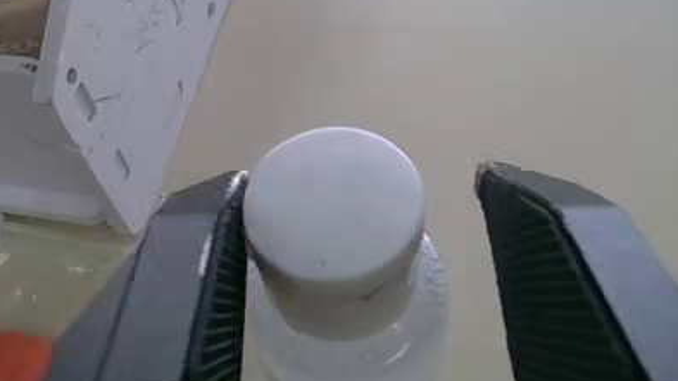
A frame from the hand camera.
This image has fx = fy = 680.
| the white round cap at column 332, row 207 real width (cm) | 2.2 |
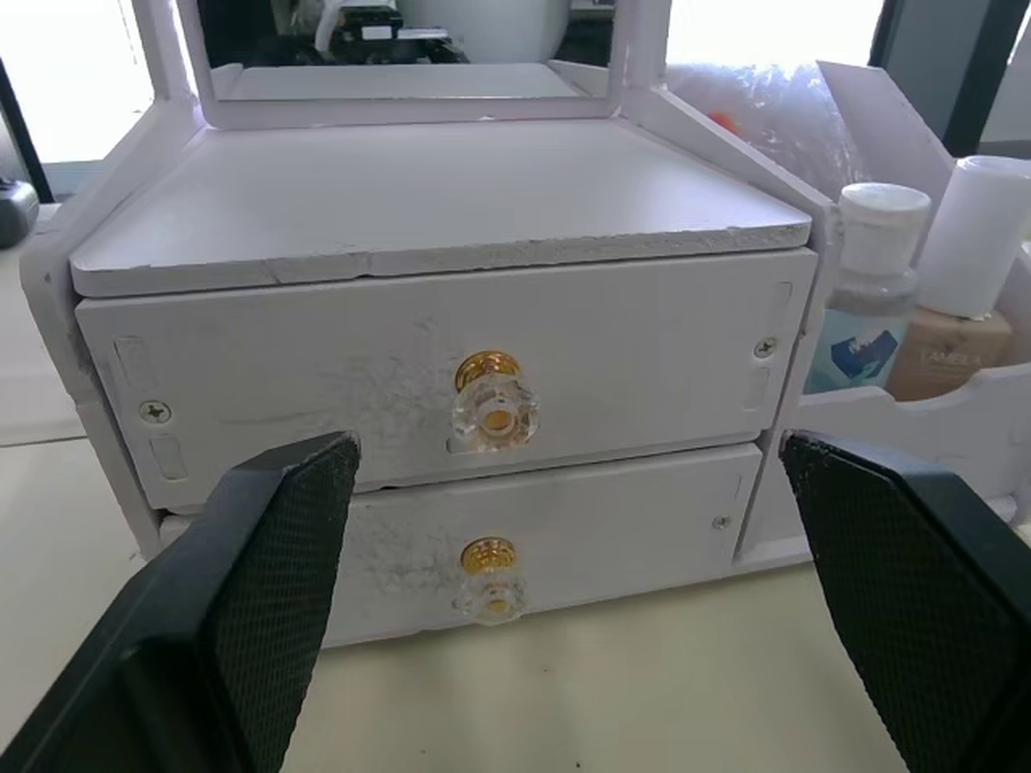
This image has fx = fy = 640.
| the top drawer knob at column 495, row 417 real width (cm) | 1.7 |
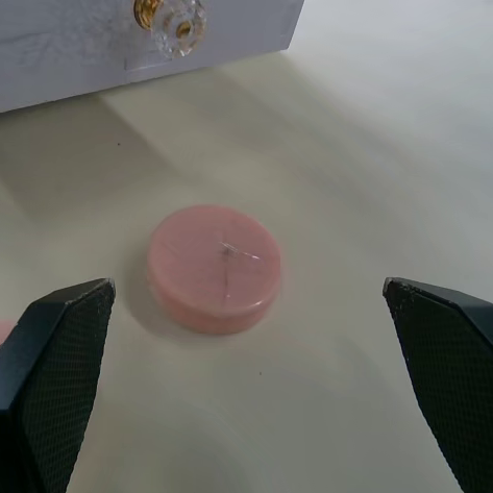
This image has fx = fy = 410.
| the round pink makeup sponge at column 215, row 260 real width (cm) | 5.1 |
